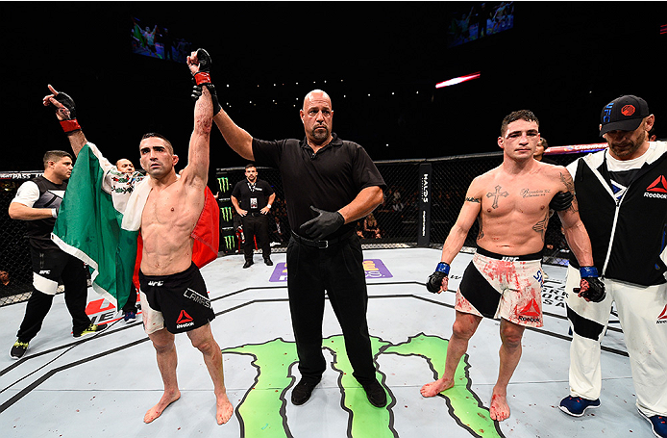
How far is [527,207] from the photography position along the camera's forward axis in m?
1.54

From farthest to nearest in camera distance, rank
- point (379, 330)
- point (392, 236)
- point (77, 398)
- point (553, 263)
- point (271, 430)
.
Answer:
point (392, 236)
point (553, 263)
point (379, 330)
point (77, 398)
point (271, 430)

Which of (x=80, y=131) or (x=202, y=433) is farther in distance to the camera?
(x=80, y=131)

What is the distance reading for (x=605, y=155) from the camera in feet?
5.42

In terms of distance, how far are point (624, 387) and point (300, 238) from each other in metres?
2.43

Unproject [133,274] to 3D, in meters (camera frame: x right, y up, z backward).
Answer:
(-1.51, -0.42, -2.08)

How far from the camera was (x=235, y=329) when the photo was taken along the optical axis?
2.83 metres

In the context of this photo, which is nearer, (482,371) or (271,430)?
(271,430)

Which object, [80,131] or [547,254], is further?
[547,254]

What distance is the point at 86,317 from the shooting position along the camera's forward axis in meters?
2.86

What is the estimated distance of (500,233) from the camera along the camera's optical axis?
163cm

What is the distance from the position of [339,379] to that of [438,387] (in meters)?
0.69

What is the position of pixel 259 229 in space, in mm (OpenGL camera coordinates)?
(-1401, -199, -5164)

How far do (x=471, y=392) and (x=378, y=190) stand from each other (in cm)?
153

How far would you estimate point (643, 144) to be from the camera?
1546mm

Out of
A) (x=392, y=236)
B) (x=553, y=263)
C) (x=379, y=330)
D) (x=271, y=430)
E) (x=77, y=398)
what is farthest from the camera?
(x=392, y=236)

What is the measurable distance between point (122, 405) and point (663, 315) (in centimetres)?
332

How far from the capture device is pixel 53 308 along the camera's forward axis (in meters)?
3.46

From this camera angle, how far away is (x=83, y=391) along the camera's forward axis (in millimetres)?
2006

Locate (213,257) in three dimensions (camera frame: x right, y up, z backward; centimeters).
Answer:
(-87, -28, -199)

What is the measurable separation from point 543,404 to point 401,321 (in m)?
1.32

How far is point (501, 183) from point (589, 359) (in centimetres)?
118

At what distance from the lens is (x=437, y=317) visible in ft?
9.77
